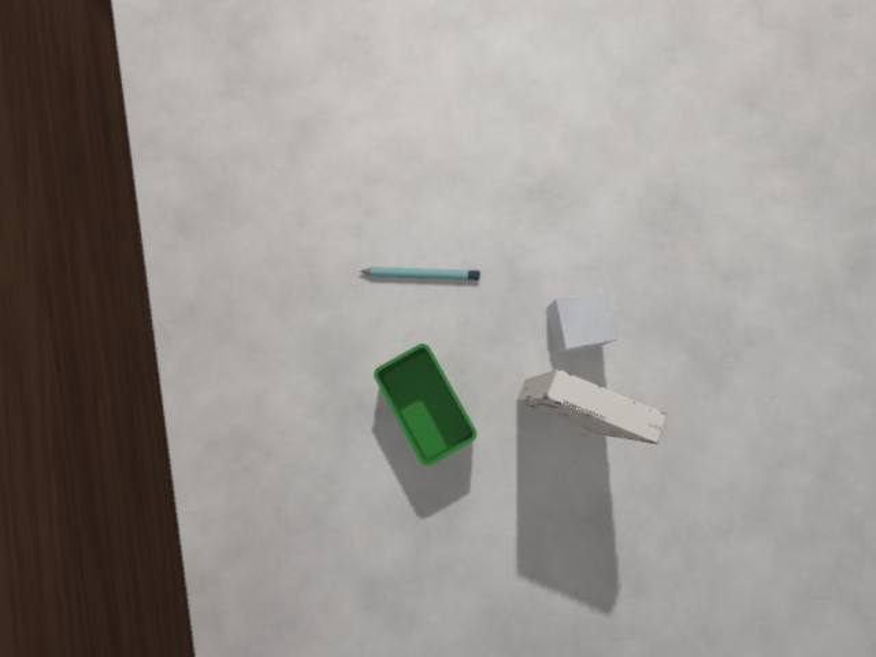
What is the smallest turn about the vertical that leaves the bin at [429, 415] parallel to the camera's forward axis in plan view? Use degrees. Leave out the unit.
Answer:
27
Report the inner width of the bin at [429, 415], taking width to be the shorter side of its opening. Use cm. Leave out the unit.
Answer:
4.3
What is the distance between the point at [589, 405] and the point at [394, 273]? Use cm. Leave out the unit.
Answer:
21.5
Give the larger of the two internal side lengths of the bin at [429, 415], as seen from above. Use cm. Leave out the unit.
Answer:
7.9
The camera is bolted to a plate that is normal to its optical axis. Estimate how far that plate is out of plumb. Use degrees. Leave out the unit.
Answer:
82
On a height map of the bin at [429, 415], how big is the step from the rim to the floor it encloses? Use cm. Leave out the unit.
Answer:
4.5
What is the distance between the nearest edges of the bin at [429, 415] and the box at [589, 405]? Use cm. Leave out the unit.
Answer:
4.4
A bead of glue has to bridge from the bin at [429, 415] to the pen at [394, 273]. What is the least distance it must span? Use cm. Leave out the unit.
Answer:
6.1
